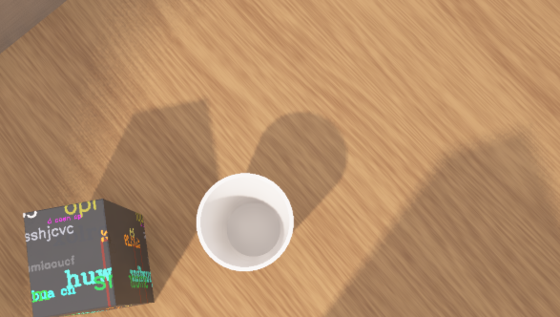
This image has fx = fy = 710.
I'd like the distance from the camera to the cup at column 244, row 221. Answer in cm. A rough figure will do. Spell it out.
Sixty-two centimetres.
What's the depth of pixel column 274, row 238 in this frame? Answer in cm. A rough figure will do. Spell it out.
Sixty-two centimetres.
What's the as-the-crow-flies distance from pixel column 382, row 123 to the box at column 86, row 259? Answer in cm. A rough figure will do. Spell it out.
Twenty-eight centimetres.
